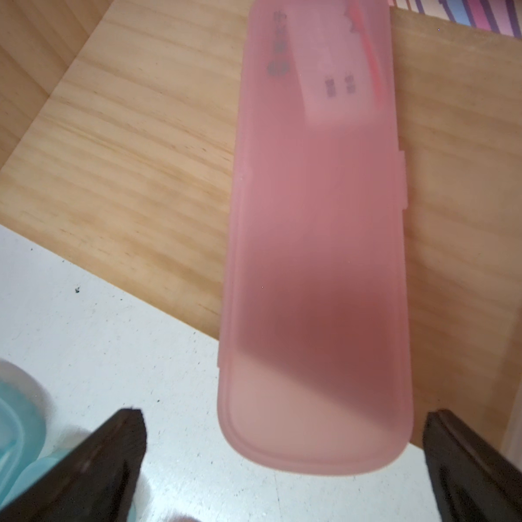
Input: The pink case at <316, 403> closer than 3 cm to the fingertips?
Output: Yes
